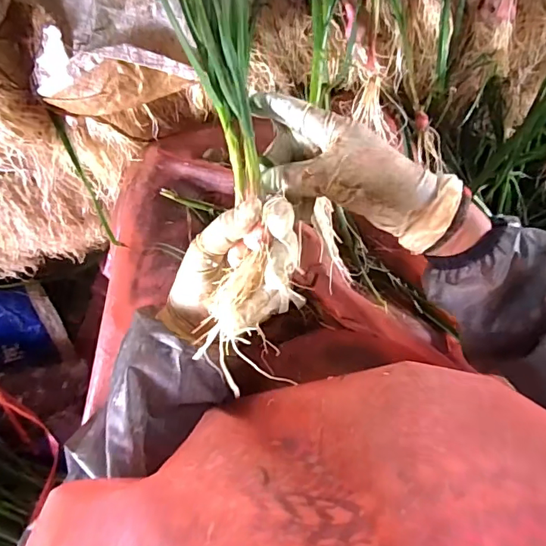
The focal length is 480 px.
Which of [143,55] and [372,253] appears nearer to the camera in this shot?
[143,55]

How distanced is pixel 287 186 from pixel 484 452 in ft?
0.62

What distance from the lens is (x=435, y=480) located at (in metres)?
0.21

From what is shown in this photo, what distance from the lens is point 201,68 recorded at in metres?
0.35

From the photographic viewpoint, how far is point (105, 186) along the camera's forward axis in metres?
0.51

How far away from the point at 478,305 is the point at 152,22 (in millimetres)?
350

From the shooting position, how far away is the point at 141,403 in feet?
1.08

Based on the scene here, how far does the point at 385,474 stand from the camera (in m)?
0.22

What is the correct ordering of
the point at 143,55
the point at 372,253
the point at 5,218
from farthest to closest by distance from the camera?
the point at 5,218
the point at 372,253
the point at 143,55

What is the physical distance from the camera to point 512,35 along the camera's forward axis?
44.3cm

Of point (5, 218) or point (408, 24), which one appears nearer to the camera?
point (408, 24)

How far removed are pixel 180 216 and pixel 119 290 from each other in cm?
9.1

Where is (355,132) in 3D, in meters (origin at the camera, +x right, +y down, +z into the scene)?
(0.055, -0.095, 0.312)

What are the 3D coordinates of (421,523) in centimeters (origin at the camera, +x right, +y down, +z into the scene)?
(5.8, 9.7, 19.3)

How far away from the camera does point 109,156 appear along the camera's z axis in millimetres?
483

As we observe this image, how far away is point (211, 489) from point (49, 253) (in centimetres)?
53.2

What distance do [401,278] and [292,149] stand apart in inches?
6.85

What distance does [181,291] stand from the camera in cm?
34.0

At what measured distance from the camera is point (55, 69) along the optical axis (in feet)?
1.37

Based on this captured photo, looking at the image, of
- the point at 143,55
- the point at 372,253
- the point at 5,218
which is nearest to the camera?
the point at 143,55

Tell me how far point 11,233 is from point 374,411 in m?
0.51

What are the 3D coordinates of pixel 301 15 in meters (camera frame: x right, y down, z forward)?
(0.027, -0.246, 0.435)
